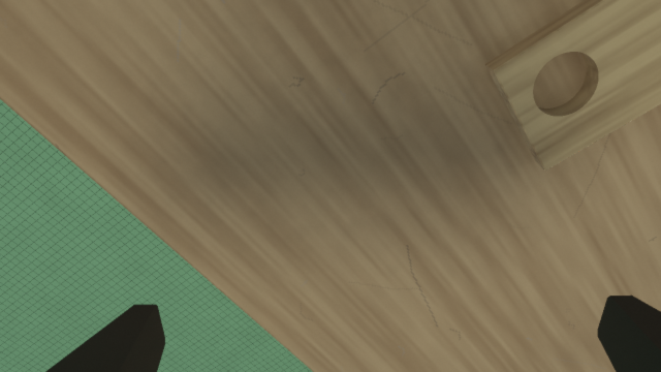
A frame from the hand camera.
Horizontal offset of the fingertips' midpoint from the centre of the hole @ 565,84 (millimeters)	84
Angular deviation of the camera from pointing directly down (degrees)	29
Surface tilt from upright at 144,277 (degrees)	90
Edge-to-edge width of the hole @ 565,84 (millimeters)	24
